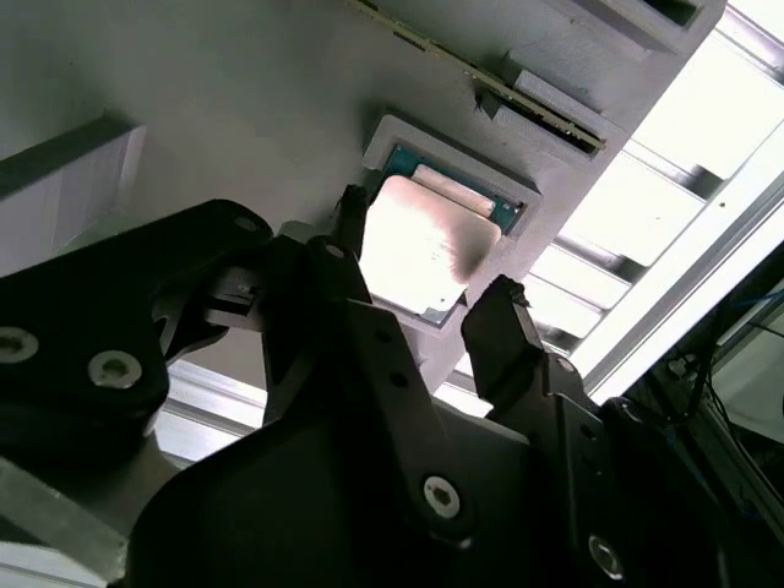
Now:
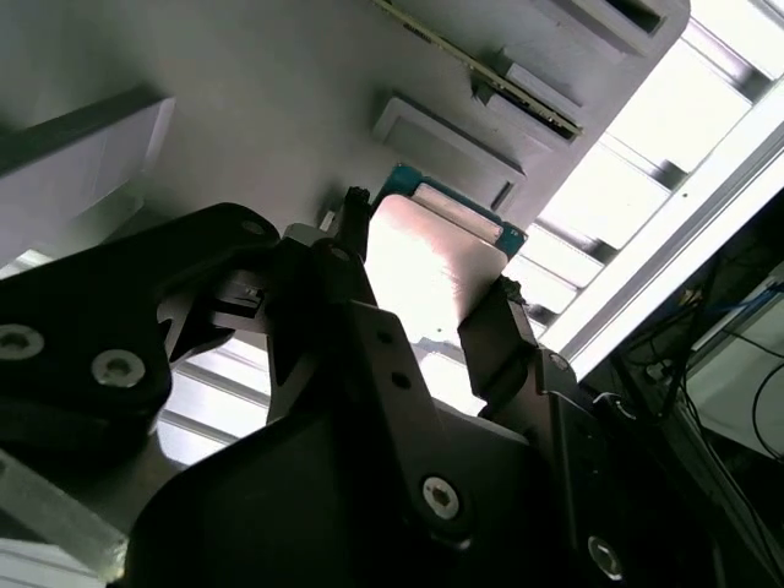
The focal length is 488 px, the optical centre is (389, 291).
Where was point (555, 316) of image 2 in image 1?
[578, 341]
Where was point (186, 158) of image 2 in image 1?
[163, 191]
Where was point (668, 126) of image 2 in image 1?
[701, 129]
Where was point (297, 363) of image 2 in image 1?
on the gripper
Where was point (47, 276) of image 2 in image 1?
on the gripper
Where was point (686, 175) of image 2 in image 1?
[723, 183]
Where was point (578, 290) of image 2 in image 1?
[603, 312]
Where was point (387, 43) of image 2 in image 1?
[377, 53]
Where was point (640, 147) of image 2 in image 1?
[667, 152]
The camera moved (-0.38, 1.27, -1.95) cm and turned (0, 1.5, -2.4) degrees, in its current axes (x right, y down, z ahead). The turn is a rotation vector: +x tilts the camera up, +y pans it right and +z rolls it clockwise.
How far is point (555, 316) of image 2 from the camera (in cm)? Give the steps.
Match in image 1: (578, 341)
Lens distortion: small
Without the rotation = (578, 341) rotated by (0, -1.5, 2.4) degrees = (561, 348)
Shift in y = 348 − 316 = 32 px
Pixels from centre = 348 − 291 = 57 px
Depth = (focal length × move down − pixels from centre × move ahead) ÷ shift = (488 × 1.27 − 57 × (-1.95)) ÷ 32 = (619.76 − (-111.15)) ÷ 32 = 730.91 ÷ 32 = 22.8 cm
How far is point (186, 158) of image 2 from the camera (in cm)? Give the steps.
Match in image 1: (163, 191)
Lens distortion: small
Without the rotation = (163, 191) rotated by (0, -1.5, 2.4) degrees = (152, 180)
Shift in x = 152 − 186 = -34 px
Pixels from centre = 152 − 389 = -237 px
Depth = (focal length × move right − pixels from centre × move ahead) ÷ shift = (488 × (-0.38) − (-237) × (-1.95)) ÷ (-34) = (-185.44 − 462.15) ÷ (-34) = -647.59 ÷ (-34) = 19.0 cm
